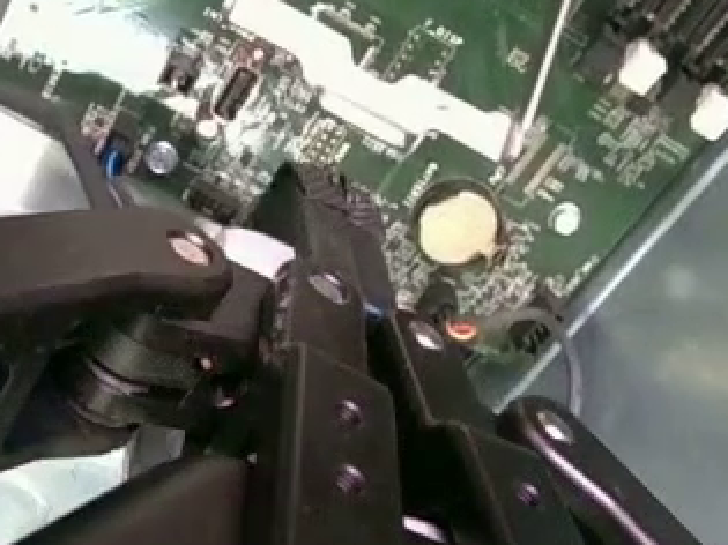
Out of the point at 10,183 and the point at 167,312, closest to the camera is the point at 167,312.
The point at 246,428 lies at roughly 3.8 inches from the camera.
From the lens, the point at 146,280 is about 4.0 inches away.
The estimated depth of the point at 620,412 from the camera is 8.5 inches.
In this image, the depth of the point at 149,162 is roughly 8.5 inches.
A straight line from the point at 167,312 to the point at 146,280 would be 0.4 inches long.
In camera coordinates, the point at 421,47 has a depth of 8.3 inches.
